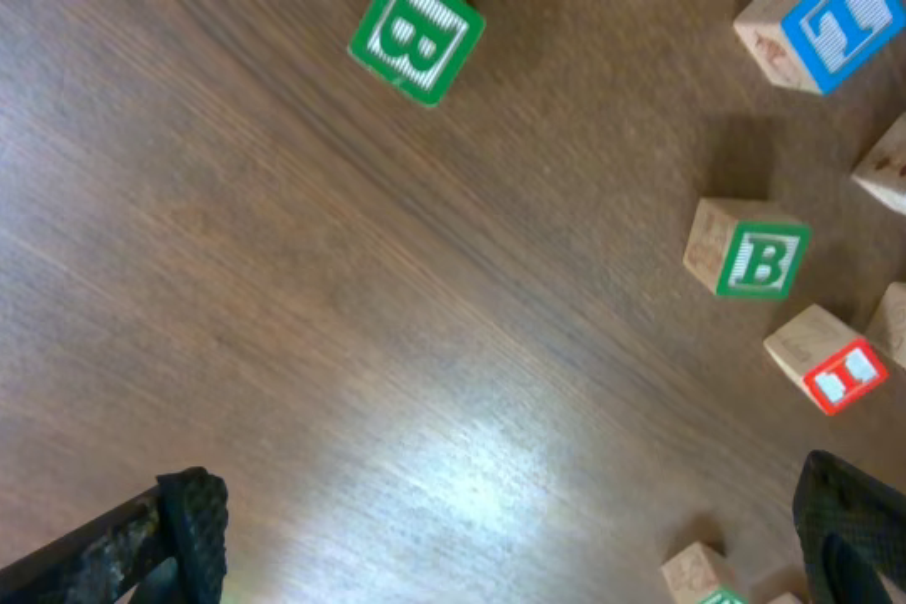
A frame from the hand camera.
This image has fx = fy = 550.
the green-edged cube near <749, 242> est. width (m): 0.041
